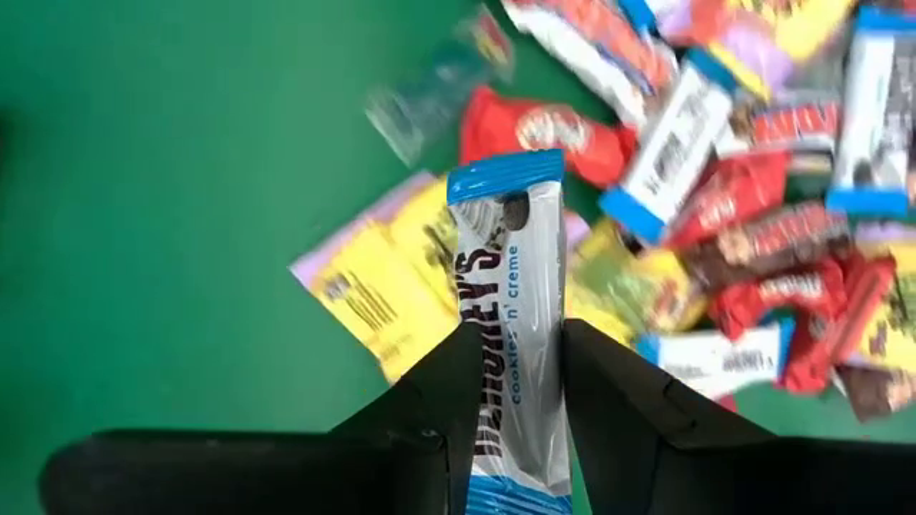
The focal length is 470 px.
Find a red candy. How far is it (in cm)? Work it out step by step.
Position in the image: (507, 126)
Edges: (462, 123), (633, 153)
Span in the image = √((633 − 462)² + (153 − 123)²) = 174 px
Physical span ≈ 8.2 cm
Depth = focal length × physical span ÷ span in the image = 470 × 8.2 ÷ 174 = 22.1 cm
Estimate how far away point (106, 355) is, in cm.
21.6
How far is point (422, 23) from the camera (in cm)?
21.2
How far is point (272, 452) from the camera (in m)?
0.036
